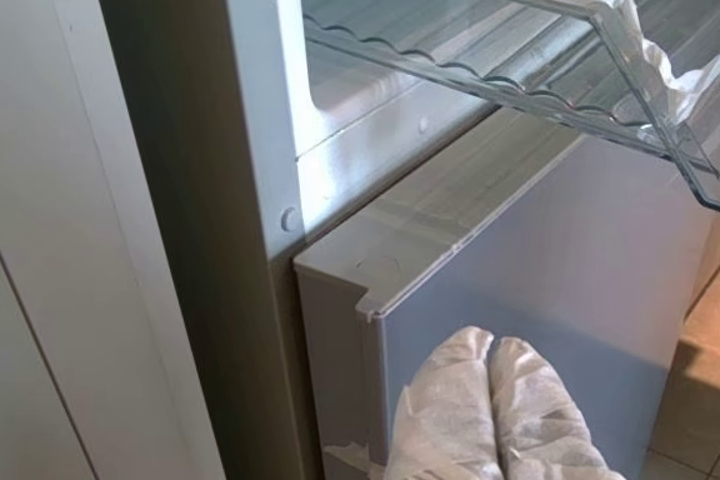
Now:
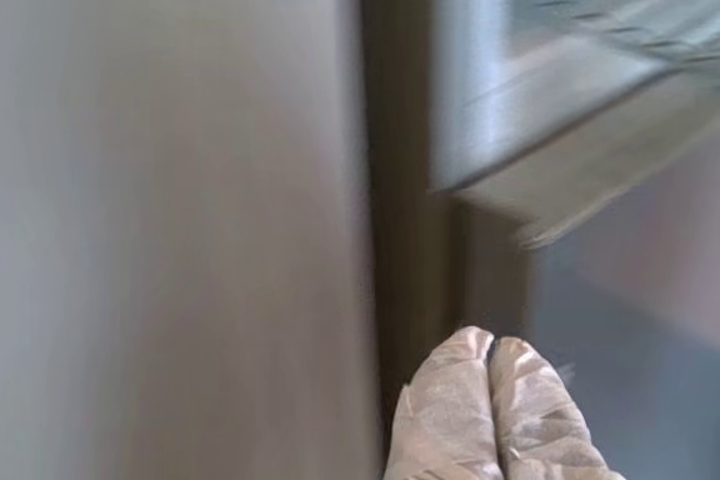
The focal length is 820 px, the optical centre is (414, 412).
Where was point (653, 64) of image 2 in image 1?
[485, 98]
